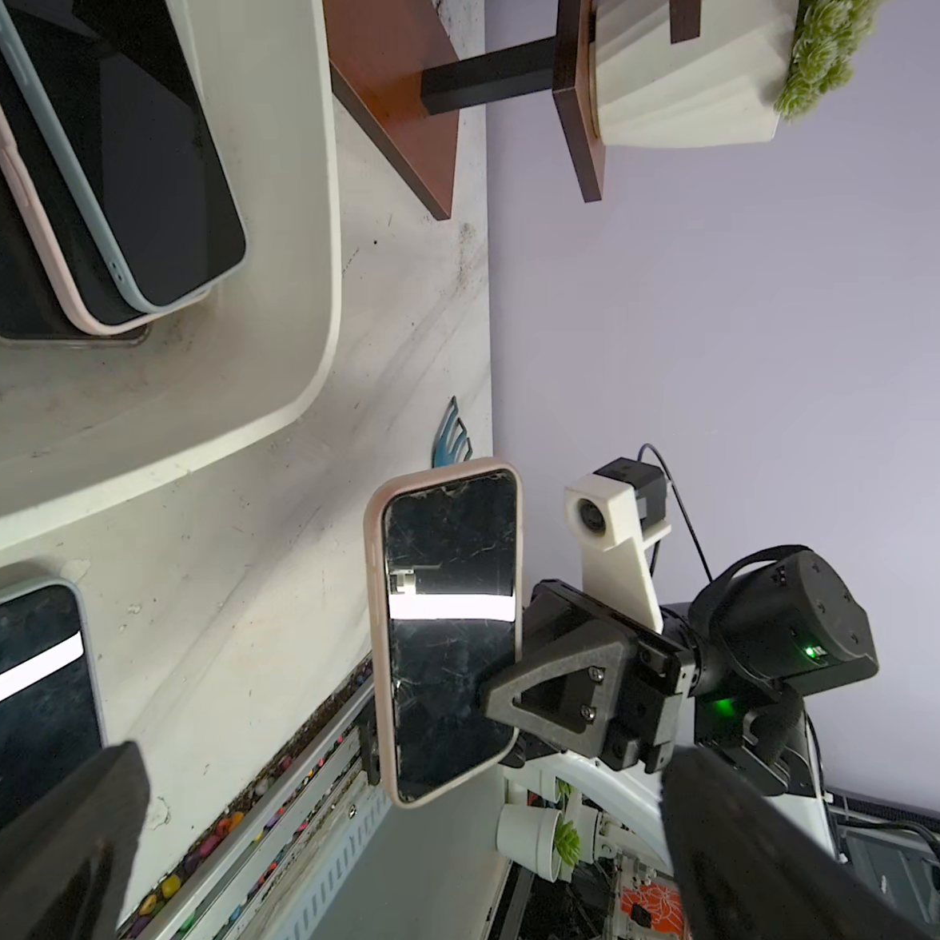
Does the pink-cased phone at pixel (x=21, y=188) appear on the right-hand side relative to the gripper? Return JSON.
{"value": false}
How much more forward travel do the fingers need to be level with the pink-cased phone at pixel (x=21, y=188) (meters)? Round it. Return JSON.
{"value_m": 0.15}
